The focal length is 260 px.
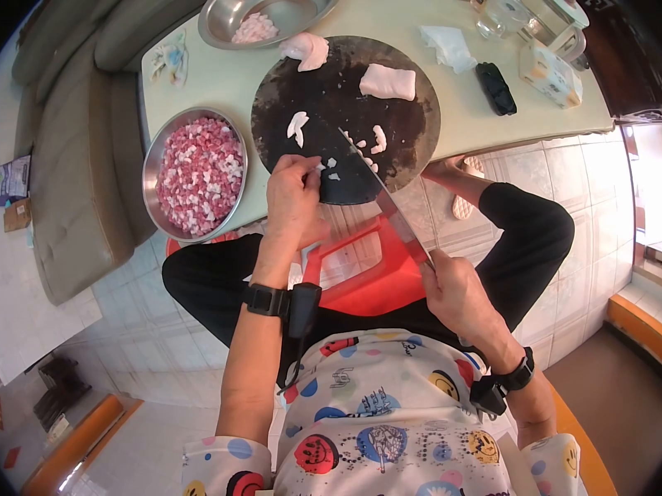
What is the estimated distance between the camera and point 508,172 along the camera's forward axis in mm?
797

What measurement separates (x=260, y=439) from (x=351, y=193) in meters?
0.369

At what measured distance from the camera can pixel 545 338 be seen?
3.091 ft

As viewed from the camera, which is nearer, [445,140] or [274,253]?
[274,253]

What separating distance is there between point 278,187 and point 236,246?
0.212 meters

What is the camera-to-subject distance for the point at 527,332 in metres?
0.956

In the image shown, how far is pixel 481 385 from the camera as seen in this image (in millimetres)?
242

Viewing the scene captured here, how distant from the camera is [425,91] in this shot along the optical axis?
0.340 metres

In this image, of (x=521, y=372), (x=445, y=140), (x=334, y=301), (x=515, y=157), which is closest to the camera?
(x=521, y=372)

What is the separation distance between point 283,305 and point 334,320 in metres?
0.120

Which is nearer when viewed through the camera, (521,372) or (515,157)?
(521,372)

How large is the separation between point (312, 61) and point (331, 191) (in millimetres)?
235

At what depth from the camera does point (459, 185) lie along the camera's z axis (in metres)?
0.559

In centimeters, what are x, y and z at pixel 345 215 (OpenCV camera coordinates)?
(5.3, -11.7, 90.8)

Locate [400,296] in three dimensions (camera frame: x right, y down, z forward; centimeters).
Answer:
(12.5, 8.7, 44.5)

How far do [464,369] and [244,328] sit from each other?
308 mm

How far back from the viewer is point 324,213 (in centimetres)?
91.2

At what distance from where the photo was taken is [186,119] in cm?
42.0

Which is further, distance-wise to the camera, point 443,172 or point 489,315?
point 443,172

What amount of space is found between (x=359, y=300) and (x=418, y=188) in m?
0.571

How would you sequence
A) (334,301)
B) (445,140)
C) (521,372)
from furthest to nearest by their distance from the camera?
1. (334,301)
2. (445,140)
3. (521,372)

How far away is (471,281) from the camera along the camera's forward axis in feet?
0.814

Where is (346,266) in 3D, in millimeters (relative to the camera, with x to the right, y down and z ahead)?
(59, 68, 956)
